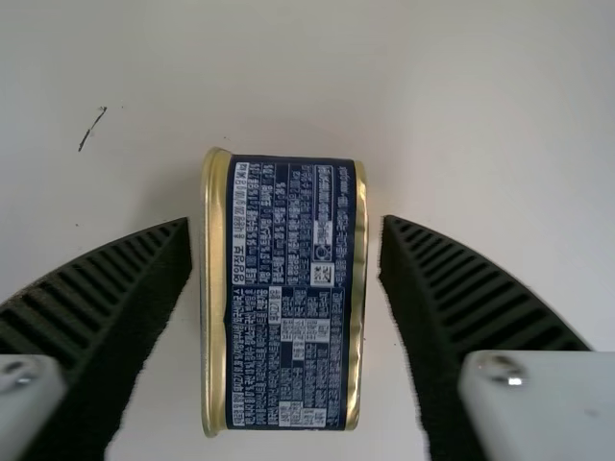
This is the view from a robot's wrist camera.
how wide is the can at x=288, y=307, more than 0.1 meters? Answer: No
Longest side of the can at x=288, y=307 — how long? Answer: 0.091 meters
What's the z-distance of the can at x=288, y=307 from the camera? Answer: 0.120 meters
